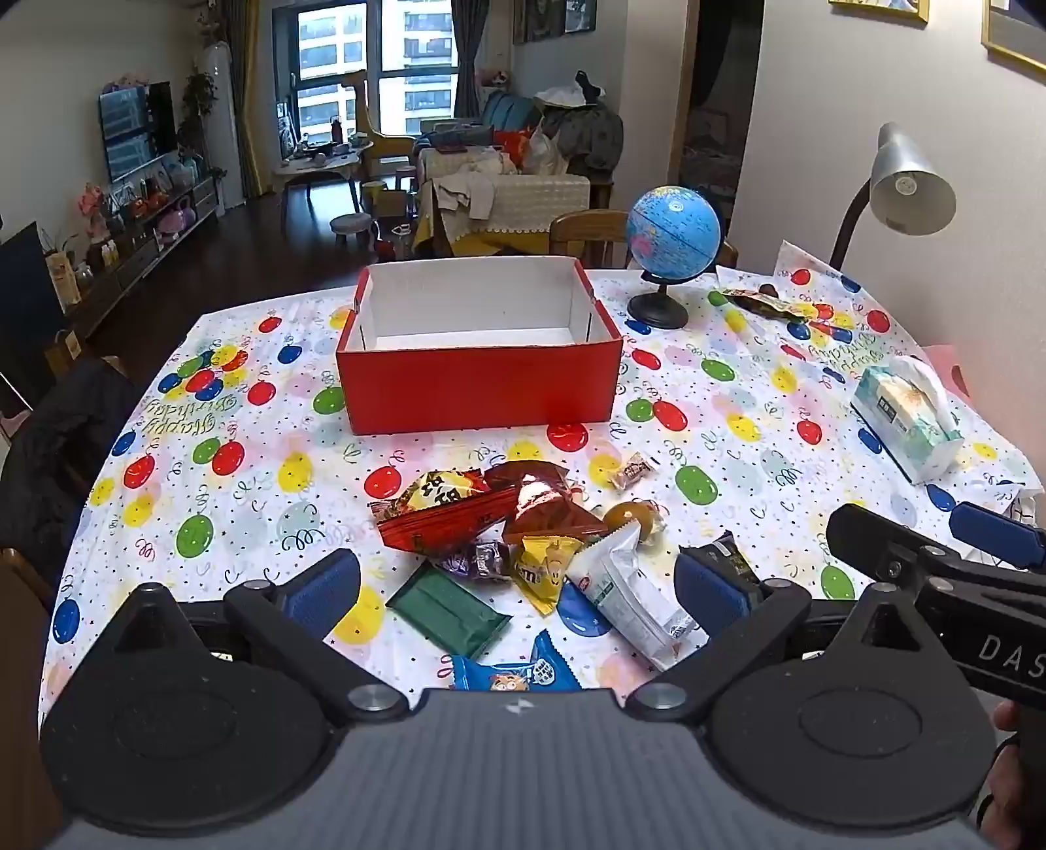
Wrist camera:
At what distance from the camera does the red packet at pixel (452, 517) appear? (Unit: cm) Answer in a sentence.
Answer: Relative to the camera, the red packet at pixel (452, 517) sits at a depth of 35.7 cm.
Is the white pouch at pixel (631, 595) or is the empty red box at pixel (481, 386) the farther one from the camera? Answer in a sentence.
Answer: Checking the white pouch at pixel (631, 595) against the empty red box at pixel (481, 386), the farther from the camera turns out to be the empty red box.
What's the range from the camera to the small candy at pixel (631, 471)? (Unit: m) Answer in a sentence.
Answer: Relative to the camera, the small candy at pixel (631, 471) sits at a depth of 0.459 m.
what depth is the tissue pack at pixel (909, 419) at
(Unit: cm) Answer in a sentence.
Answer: From where the picture was taken, the tissue pack at pixel (909, 419) is about 45.8 cm away.
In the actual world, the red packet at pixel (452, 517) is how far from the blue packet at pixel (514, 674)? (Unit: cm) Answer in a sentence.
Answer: As the crow flies, the red packet at pixel (452, 517) to the blue packet at pixel (514, 674) is 12.4 cm.
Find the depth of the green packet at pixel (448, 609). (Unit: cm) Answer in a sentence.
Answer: The range from the camera to the green packet at pixel (448, 609) is 35.1 cm.
